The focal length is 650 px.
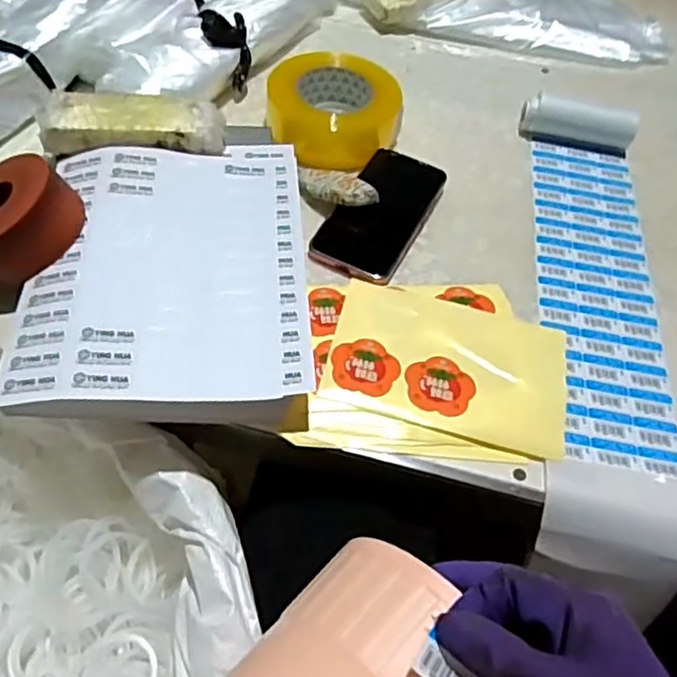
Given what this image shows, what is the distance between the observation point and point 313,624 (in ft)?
1.108

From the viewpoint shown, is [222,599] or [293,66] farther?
[293,66]

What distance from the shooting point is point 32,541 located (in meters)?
0.541

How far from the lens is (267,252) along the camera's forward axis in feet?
1.760

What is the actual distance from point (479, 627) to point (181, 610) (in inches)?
10.35

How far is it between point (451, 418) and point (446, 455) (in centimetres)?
2.8

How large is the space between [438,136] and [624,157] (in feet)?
0.683

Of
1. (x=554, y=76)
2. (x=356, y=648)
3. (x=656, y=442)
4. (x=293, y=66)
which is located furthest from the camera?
(x=554, y=76)

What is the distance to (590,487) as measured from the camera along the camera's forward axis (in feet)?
1.588

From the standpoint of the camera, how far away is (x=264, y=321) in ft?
1.623

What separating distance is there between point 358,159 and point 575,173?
23.5cm

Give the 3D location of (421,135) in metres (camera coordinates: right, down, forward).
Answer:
(0.090, -0.220, 0.708)

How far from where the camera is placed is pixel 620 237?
646 mm

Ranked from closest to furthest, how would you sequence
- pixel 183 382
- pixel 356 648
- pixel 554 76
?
pixel 356 648, pixel 183 382, pixel 554 76

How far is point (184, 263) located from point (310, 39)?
1.404ft

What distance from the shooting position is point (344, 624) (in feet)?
1.091

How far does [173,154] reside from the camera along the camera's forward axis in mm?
582

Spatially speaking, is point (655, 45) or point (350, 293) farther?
point (655, 45)

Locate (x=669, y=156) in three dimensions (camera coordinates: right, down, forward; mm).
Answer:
(359, -198, 711)

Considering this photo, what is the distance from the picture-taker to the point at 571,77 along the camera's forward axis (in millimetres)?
798

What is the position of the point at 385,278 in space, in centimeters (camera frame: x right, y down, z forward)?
(4.1, -5.4, 58.2)

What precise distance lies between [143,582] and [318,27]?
66.2 centimetres

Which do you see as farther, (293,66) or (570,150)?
(570,150)
